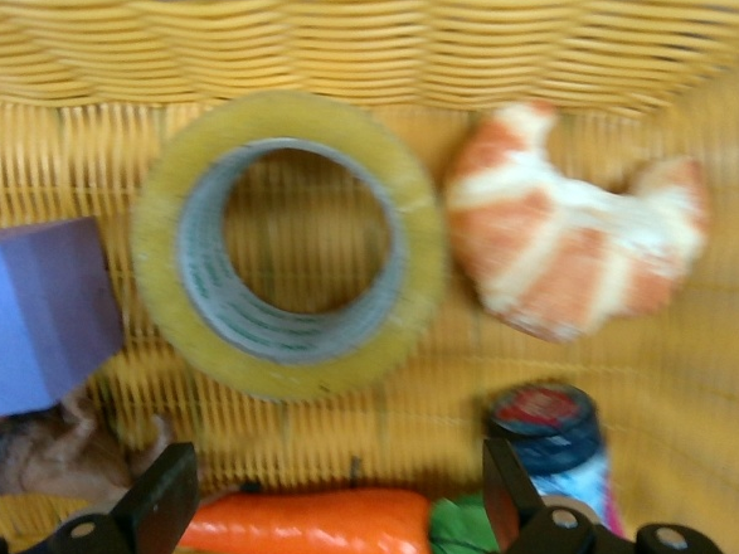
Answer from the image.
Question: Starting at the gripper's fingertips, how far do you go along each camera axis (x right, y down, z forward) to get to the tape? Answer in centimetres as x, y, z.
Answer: (-3.3, -2.9, 2.4)

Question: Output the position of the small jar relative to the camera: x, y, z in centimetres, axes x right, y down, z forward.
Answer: (7.4, 6.4, 20.6)

